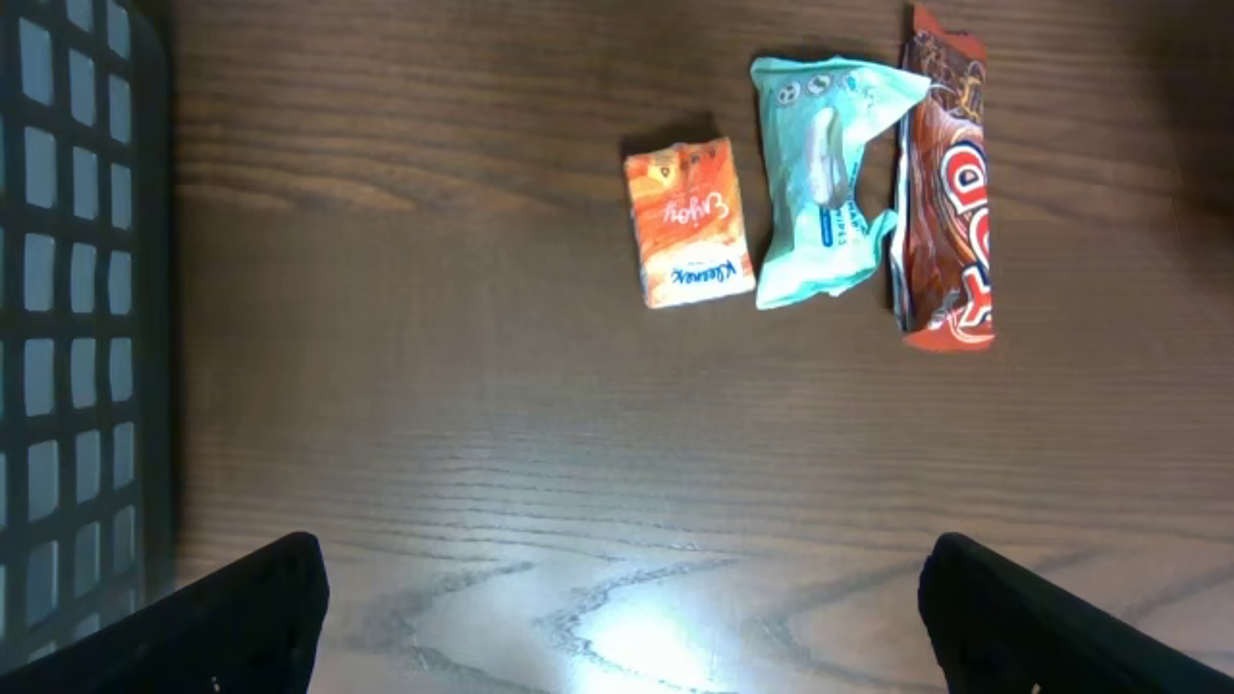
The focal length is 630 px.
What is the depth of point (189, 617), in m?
0.071
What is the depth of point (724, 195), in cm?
28.9
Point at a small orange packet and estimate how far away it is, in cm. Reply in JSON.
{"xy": [679, 176], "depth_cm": 29.5}
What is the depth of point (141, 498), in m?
0.277
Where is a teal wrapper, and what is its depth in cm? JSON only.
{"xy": [837, 99], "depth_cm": 28.4}
